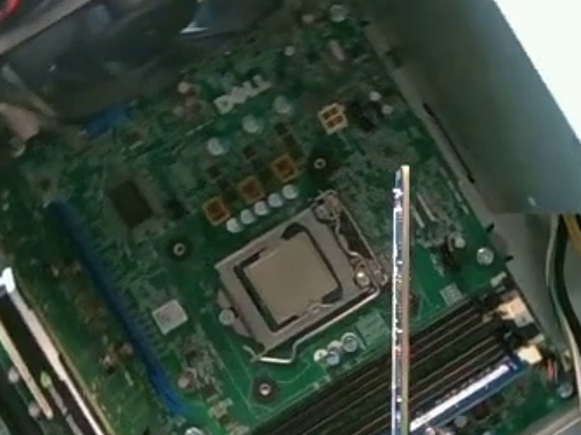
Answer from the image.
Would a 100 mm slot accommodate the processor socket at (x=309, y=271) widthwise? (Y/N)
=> Y.
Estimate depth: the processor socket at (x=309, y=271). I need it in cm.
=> 31.1
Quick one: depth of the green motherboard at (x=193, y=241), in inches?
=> 12.4
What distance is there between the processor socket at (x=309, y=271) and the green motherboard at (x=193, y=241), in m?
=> 0.055
